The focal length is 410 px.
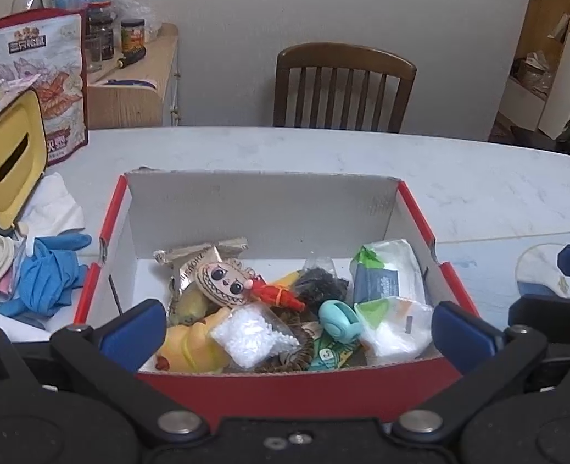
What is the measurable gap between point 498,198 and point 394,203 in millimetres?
301

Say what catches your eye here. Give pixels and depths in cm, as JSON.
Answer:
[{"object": "marble worktop", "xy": [502, 185], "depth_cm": 62.6}, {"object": "side cabinet", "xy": [134, 91], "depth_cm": 61.6}, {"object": "wooden chair", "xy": [345, 87], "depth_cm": 122.2}]

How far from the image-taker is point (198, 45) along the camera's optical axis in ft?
3.681

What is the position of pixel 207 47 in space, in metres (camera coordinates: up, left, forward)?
(0.553, 0.239, 1.132)

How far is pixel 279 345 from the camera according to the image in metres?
0.291

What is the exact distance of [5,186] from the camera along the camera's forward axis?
386 millimetres

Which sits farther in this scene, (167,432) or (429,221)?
(429,221)

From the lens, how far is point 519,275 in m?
0.455

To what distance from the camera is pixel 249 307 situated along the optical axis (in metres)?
0.307

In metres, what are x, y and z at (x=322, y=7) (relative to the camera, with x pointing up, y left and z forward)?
(0.680, -0.109, 1.113)

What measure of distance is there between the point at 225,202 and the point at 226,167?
0.197 meters

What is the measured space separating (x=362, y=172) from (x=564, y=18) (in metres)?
2.642

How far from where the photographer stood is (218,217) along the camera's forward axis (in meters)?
0.395

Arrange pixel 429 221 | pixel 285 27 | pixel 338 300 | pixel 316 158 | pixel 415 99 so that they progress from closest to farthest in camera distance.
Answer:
pixel 338 300 → pixel 429 221 → pixel 316 158 → pixel 285 27 → pixel 415 99

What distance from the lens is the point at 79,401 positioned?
0.201ft

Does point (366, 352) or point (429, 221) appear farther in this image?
point (429, 221)

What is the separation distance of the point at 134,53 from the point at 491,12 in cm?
120.8

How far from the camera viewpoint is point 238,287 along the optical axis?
0.324 metres
